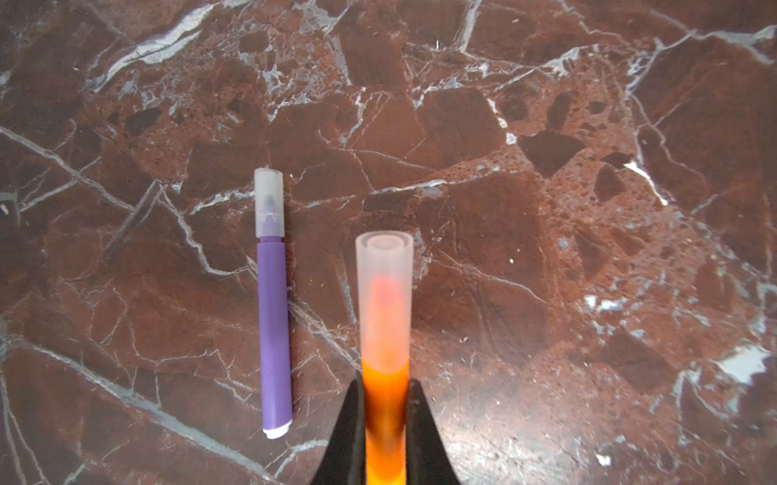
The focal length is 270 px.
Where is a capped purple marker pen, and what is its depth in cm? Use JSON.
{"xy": [273, 326], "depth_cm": 14.8}
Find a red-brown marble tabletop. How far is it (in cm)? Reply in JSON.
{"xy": [547, 167], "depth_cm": 14.5}
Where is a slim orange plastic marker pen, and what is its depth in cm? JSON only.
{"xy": [384, 374], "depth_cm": 8.0}
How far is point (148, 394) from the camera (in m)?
0.17
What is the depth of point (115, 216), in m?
0.18
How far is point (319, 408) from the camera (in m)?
0.15
